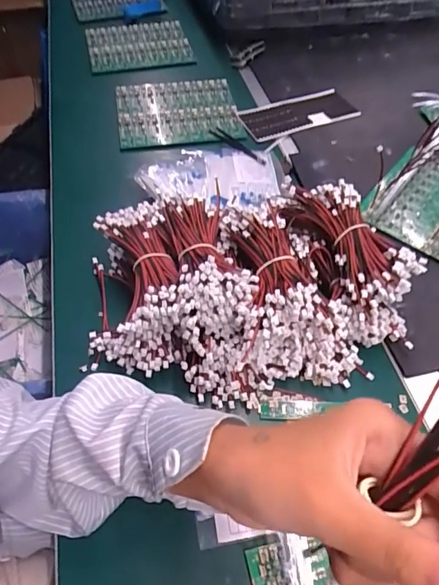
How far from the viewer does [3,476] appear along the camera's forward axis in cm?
31.9

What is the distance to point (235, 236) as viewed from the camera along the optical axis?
45.0 centimetres

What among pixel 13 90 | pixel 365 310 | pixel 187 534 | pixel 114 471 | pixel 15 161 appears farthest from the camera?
pixel 13 90

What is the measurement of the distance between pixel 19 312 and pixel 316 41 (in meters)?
0.787

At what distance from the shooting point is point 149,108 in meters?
0.704

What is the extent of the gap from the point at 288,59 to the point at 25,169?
29.39 inches

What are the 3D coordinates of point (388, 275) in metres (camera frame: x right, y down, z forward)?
(0.160, -0.016, 0.412)

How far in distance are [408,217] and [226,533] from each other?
44.5 centimetres

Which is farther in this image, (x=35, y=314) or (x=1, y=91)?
(x=1, y=91)

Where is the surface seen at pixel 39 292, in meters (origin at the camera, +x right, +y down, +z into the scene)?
(-0.356, 0.001, 0.833)

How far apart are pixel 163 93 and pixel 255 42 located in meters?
0.286

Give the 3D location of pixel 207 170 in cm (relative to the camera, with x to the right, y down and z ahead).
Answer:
(-1.8, -17.4, 60.7)

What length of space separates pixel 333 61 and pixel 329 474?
0.833 meters

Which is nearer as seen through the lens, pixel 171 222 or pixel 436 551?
pixel 436 551

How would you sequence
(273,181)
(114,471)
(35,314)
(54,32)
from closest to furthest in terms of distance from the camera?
1. (114,471)
2. (273,181)
3. (35,314)
4. (54,32)

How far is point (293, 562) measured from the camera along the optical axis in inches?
11.88

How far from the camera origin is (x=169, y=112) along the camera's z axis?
69.9cm

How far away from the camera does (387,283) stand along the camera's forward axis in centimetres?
41.3

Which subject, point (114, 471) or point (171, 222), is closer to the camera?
point (114, 471)

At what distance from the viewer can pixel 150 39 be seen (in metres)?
0.844

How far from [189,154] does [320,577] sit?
54.3cm

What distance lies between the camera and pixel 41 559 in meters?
0.455

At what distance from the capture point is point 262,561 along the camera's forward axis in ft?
1.135
